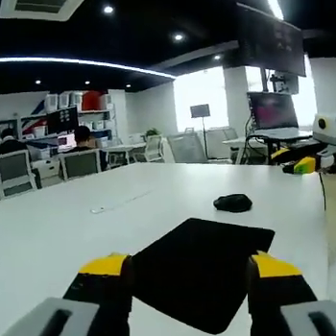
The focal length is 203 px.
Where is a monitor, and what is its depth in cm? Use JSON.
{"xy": [273, 109], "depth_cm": 107.8}
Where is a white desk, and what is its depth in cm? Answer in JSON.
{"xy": [23, 234], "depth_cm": 37.5}
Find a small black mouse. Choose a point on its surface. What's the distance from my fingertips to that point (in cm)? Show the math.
Where the fingertips would meet: at (186, 239), depth ≈ 12.4 cm
Small black mouse: at (233, 202), depth ≈ 48.9 cm
Forward = object depth - fingertip depth = 48.9 - 12.4 = 36.5 cm
Right of the fingertips ≈ 11.1 cm
Down from the fingertips ≈ 5.4 cm
Straight-line distance = √(forward² + right² + down²) = √(36.5² + 11.1² + 5.4²) = 38.5 cm
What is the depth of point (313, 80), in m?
3.731
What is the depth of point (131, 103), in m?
6.419
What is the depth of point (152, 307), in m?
0.206
